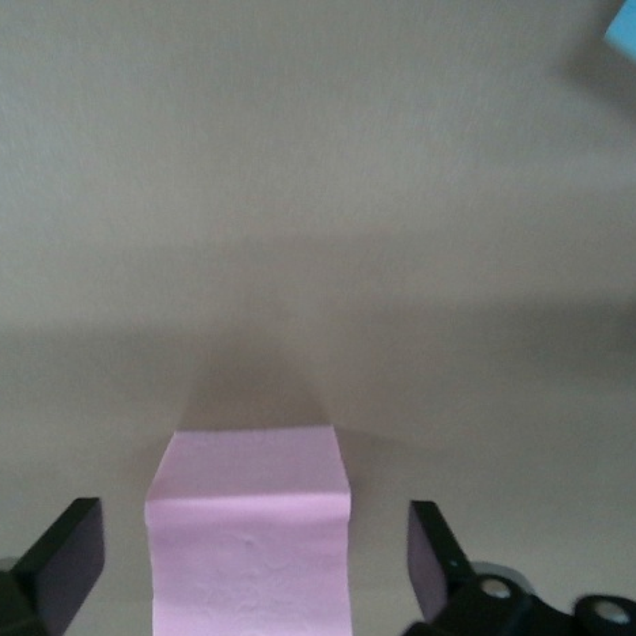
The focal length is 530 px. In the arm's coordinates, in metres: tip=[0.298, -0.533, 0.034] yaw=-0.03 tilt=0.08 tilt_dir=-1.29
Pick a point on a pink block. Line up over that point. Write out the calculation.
Pink block: pixel (246, 506)
Spot straight below the gripper: (255, 531)
Error right in the picture ≈ -0.001 m
Error up in the picture ≈ 0.015 m
Picture right, in the arm's axes = (cos(yaw), sin(yaw)) = (cos(-0.03), sin(-0.03)) = (1.000, -0.030)
Picture up, in the arm's axes = (-sin(yaw), cos(yaw)) = (0.030, 1.000)
Move = error right × picture right + error up × picture up = -0.001 × (1.000, -0.030) + 0.015 × (0.030, 1.000) = (-0.001, 0.015) m
Target = tip + move = (0.298, -0.533) + (-0.001, 0.015) = (0.297, -0.518) m
Length of the move = √((-0.001)² + 0.015²) = 0.015 m
Lined up before moving (within 0.02 m)? 0.015 < 0.02, so yes
